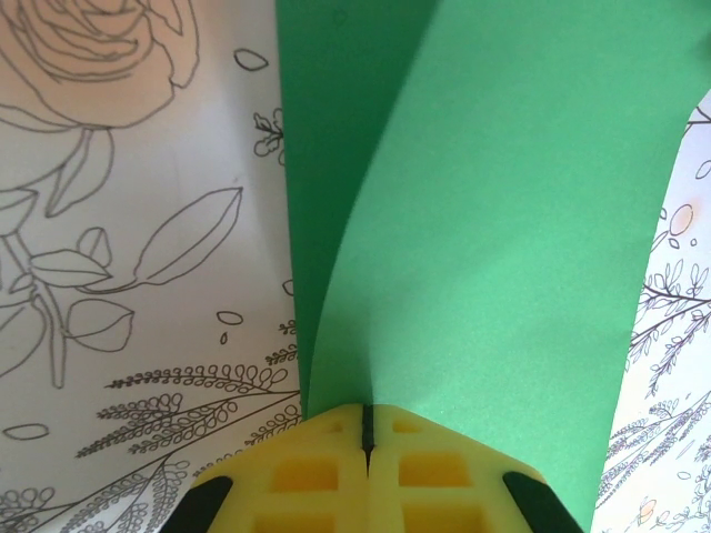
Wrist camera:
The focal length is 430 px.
Give me the range from the camera to the paper seen at 500,222. Tell me briefly.
8.9 cm, roughly.
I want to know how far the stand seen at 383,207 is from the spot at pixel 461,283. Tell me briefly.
I don't see any stand in this image.
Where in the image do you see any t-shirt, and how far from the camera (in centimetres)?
No t-shirt in view, so I can't say.
Find the distance between the spot at pixel 20,187 and the camera. Tell me briefly.
Depth: 5.5 cm.
